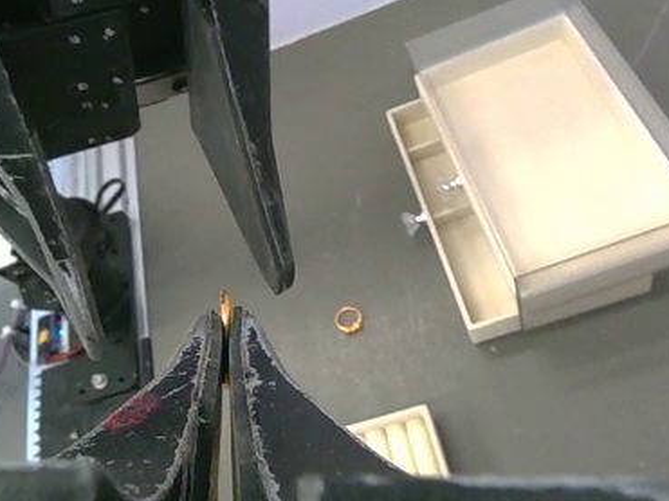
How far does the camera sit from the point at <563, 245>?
Roughly 52.2 cm.
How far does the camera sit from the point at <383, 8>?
The point at <383, 8> sits about 76.9 cm away.
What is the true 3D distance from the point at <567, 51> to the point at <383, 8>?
Roughly 23.1 cm.
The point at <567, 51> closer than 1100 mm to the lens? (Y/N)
Y.
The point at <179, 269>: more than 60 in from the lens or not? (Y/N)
N.
